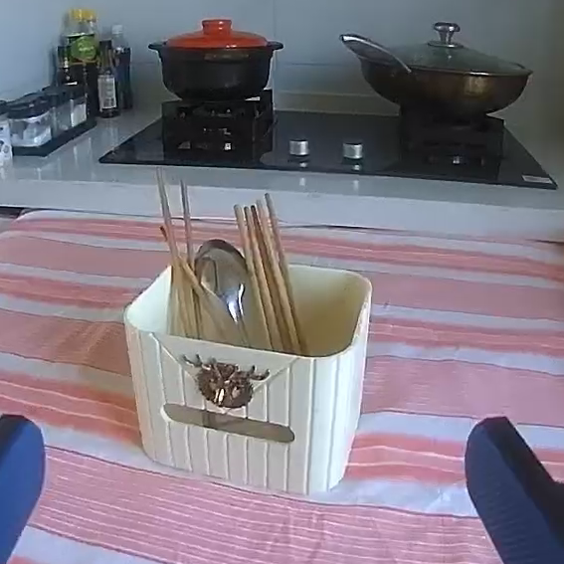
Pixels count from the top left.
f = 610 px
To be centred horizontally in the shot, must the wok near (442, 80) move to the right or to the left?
Left.
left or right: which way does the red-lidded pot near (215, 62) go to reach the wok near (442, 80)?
Right.
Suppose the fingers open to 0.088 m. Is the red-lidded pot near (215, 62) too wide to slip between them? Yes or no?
Yes.
